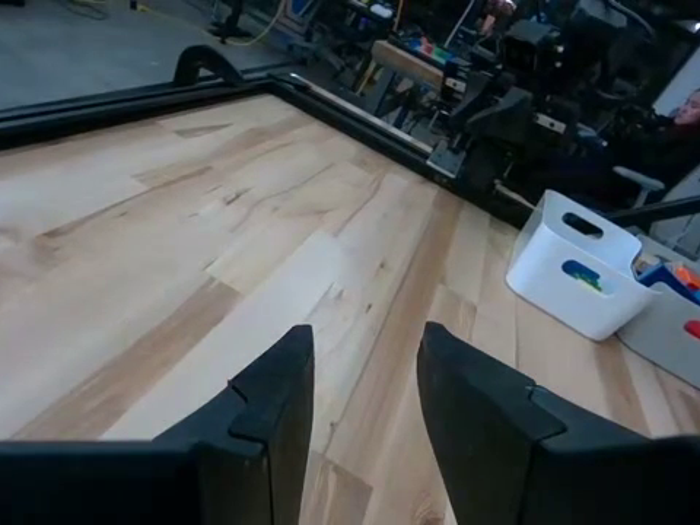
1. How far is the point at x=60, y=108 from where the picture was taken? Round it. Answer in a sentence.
The distance from the camera to the point at x=60, y=108 is 0.41 meters.
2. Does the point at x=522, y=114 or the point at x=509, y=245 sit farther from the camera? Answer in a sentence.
For the point at x=522, y=114 versus the point at x=509, y=245, the deeper object is the point at x=509, y=245.
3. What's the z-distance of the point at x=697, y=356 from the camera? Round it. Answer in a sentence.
From where the picture was taken, the point at x=697, y=356 is about 0.54 meters away.
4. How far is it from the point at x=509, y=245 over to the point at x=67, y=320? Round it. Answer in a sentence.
The distance of the point at x=509, y=245 from the point at x=67, y=320 is about 0.56 meters.
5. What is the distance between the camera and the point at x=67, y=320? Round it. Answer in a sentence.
The depth of the point at x=67, y=320 is 0.26 meters.
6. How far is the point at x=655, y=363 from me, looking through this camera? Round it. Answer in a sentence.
From where the picture was taken, the point at x=655, y=363 is about 0.56 meters away.
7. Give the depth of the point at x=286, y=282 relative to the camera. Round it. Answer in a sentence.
The point at x=286, y=282 lies at roughly 0.38 meters from the camera.
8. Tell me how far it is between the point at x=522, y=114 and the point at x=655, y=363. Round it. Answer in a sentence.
As the crow flies, the point at x=522, y=114 to the point at x=655, y=363 is 0.32 meters.
